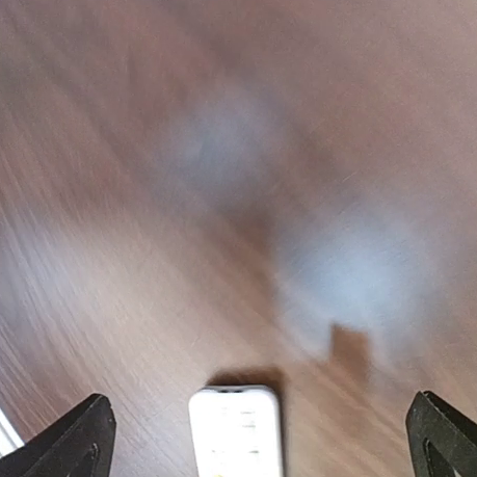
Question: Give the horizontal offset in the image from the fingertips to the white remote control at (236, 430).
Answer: 1.3 centimetres to the left

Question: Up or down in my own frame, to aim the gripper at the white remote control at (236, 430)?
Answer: down

